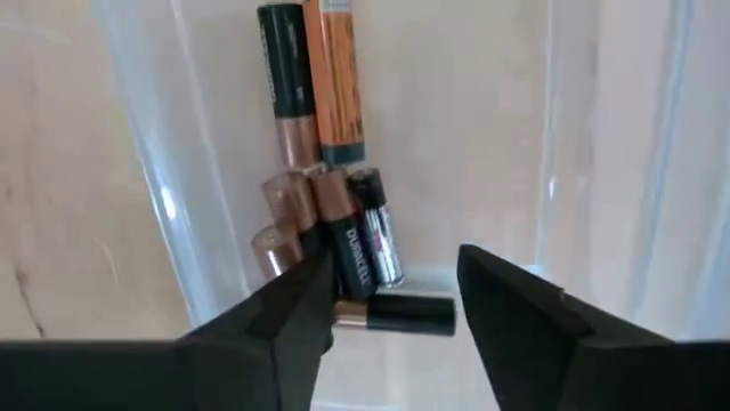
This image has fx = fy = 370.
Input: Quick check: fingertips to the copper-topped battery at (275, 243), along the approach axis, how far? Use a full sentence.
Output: The approach-axis offset between the TCP and the copper-topped battery at (275, 243) is 0.5 inches.
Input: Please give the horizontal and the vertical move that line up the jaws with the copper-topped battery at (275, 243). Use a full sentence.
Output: The planar move that aligns the end effector with the copper-topped battery at (275, 243) is 1.5 inches left and 0.1 inches up.
